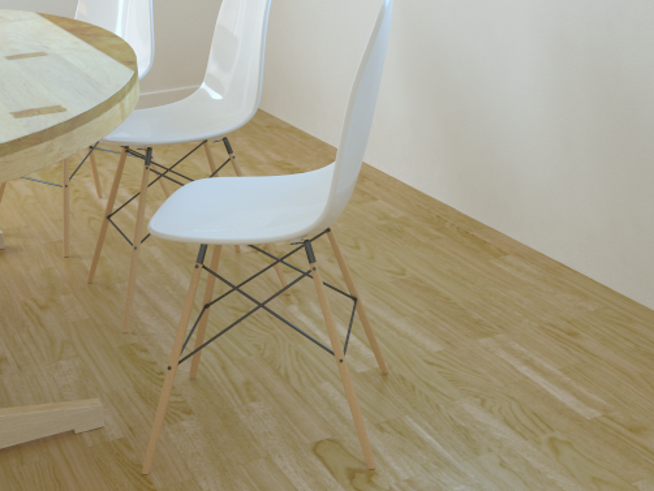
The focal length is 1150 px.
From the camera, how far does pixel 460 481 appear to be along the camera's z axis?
221 cm

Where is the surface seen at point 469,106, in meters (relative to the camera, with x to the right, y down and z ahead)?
(0.44, -0.43, 3.50)

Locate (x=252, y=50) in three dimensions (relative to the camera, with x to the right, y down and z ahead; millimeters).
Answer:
(-201, -522, 3068)

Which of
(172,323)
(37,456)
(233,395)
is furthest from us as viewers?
(172,323)

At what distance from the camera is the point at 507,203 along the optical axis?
3409 mm

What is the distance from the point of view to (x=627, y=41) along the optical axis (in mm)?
2717

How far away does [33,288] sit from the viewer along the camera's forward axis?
3329 millimetres

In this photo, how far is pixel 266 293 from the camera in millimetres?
3159

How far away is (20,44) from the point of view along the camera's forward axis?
285 cm

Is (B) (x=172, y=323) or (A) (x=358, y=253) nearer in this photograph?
(B) (x=172, y=323)

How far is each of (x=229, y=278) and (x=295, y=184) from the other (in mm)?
864

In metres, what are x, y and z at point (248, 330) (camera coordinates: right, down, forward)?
(-0.19, 0.21, 2.94)

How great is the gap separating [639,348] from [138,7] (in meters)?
1.96

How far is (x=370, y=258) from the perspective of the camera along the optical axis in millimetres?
3351

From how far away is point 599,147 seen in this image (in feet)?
9.57

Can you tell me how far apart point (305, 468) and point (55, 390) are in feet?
2.33

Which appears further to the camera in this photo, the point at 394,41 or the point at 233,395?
the point at 394,41

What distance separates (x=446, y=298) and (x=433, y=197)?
2.88 feet

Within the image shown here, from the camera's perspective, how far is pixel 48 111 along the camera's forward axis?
210 cm

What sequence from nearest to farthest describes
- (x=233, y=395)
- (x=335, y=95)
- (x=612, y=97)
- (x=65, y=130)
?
(x=65, y=130) → (x=233, y=395) → (x=612, y=97) → (x=335, y=95)

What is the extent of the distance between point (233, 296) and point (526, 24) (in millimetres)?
1090

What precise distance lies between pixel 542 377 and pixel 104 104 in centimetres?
112

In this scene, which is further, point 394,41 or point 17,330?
point 394,41
